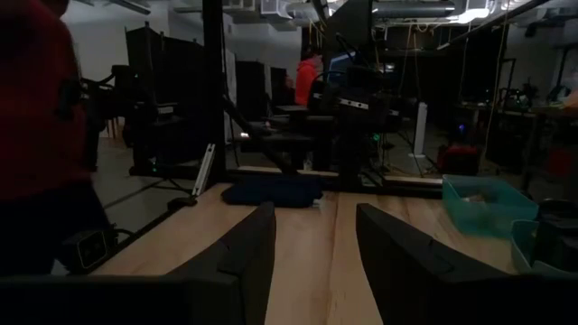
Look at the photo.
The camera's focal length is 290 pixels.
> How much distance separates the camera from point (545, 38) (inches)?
Depth: 176.0 inches.
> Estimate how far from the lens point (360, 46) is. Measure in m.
I'd say 1.225 meters.
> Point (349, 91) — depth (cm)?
It's 58.6 centimeters away.
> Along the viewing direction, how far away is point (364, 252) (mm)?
96 millimeters or so.
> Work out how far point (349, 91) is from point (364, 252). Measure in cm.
~52.8 centimeters
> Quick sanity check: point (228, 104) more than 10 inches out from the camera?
Yep.
